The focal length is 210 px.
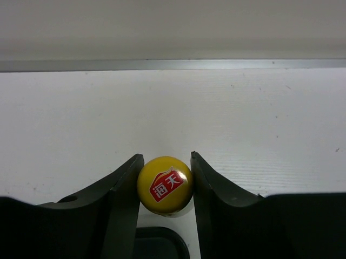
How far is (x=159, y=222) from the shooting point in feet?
0.946

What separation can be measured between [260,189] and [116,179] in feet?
0.836

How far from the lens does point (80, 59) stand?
0.379 m

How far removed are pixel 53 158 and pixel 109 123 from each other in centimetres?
9.7

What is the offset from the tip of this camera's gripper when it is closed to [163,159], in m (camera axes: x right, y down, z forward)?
(-0.001, -0.003, -0.025)

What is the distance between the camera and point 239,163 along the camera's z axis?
30.9 cm

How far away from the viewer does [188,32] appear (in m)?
0.320

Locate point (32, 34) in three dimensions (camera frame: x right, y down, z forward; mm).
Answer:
(-224, -154, 332)

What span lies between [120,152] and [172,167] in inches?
8.55

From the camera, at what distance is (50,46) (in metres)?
0.360

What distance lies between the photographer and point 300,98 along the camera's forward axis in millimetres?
336

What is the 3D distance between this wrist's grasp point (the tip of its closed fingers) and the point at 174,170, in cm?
3.1

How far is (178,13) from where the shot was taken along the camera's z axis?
0.939ft

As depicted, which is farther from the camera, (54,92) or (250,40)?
(54,92)

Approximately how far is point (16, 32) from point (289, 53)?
1.452 ft

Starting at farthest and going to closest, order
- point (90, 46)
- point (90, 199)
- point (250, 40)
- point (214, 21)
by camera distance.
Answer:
point (90, 46)
point (250, 40)
point (214, 21)
point (90, 199)

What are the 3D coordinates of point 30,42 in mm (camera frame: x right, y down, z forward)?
(-238, -149, 350)

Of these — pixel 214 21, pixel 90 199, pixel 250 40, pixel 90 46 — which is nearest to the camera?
pixel 90 199

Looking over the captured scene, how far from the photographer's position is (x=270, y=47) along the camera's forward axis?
0.347 meters

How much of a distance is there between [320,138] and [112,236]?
342 mm

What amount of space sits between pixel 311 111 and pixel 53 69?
43.9cm

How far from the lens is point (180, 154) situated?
1.039 ft

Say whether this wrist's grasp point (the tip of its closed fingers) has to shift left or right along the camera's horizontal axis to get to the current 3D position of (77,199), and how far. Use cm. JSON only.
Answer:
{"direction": "left", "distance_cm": 2.8}

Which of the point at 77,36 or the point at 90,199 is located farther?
the point at 77,36

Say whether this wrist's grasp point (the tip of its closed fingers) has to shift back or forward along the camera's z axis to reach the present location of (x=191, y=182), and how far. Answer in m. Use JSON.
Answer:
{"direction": "back", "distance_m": 0.029}

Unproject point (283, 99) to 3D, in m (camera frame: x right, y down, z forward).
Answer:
(0.175, -0.050, 0.337)
